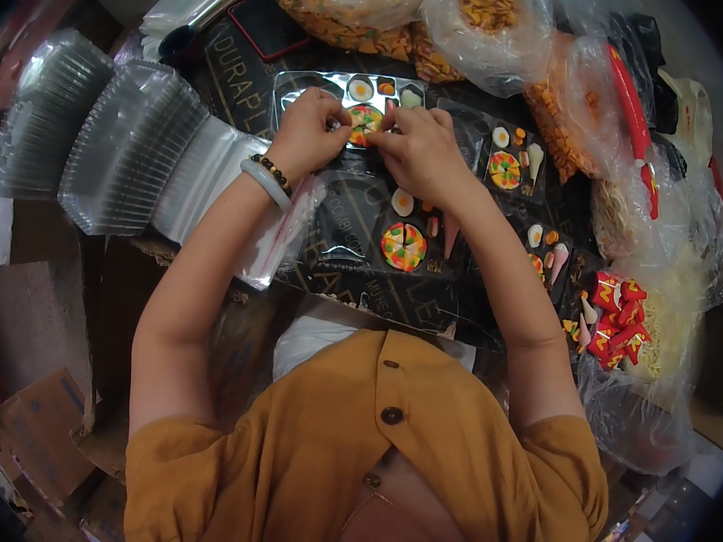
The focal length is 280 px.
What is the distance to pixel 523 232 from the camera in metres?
0.364

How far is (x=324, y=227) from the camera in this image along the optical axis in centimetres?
33.4

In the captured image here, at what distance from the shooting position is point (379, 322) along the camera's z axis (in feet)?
1.437

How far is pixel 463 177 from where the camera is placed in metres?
0.257

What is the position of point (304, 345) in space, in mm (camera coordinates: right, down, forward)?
(-98, 128, 460)

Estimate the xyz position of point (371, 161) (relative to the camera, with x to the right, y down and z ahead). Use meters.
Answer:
(0.013, -0.139, 0.336)

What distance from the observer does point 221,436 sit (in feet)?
0.559

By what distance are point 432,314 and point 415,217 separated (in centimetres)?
13.2

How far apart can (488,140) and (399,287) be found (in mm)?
254

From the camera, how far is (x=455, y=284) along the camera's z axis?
364 millimetres

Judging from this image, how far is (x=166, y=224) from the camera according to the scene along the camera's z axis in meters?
0.301

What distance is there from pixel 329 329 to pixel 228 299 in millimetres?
195

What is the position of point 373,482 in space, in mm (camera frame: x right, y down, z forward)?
(11, 168, 175)

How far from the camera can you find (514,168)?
0.338m

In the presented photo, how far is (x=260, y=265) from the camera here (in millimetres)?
325
